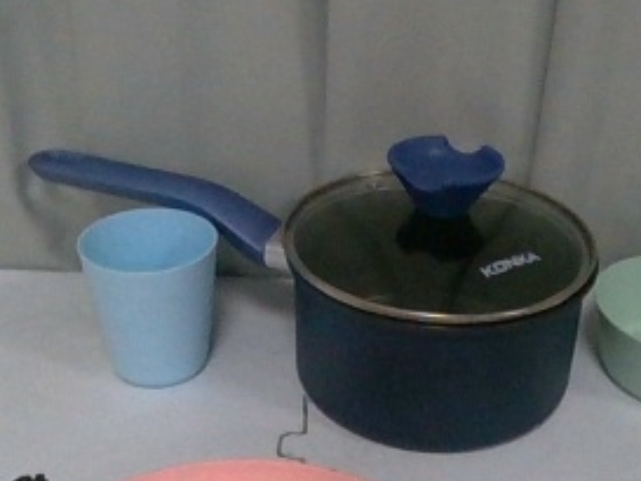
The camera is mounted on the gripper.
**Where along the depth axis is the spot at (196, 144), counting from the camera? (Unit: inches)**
22.9

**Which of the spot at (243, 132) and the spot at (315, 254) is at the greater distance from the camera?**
spot at (243, 132)

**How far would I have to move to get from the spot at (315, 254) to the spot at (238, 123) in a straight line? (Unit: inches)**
4.6

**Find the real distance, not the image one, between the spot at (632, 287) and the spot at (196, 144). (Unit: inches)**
11.5

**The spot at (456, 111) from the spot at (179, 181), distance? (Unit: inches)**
6.8

